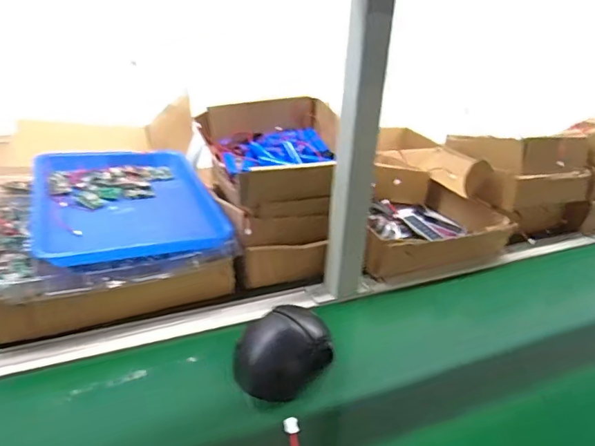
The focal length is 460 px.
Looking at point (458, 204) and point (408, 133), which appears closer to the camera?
point (458, 204)

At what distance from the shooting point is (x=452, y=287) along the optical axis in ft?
3.467

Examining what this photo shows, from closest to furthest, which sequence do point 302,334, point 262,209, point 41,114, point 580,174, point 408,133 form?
1. point 302,334
2. point 262,209
3. point 580,174
4. point 41,114
5. point 408,133

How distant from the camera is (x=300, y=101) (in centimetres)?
81.7

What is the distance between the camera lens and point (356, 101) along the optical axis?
563 mm

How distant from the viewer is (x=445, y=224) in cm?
90.0

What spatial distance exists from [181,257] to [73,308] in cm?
16.1

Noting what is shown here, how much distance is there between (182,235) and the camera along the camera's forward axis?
638 millimetres

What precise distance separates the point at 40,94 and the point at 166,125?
1483 millimetres

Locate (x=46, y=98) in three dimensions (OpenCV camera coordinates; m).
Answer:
(-1.162, -0.578, 2.118)

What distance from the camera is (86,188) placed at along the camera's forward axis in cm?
73.1

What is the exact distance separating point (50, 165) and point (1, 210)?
0.111m

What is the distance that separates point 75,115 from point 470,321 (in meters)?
1.968

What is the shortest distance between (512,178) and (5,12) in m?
2.122

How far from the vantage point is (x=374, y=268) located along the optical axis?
0.729 m

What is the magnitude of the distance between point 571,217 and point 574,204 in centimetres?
2.6

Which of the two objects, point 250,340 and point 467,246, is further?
point 467,246

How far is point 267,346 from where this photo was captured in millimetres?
526

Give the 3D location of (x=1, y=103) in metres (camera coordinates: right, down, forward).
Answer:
(-1.335, -0.540, 2.057)

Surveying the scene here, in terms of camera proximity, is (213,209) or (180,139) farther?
(180,139)

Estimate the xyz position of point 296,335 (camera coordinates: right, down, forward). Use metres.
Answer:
(-0.002, 0.130, 0.525)

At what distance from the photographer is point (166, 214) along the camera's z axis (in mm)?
697

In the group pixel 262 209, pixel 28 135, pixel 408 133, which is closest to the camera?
pixel 262 209
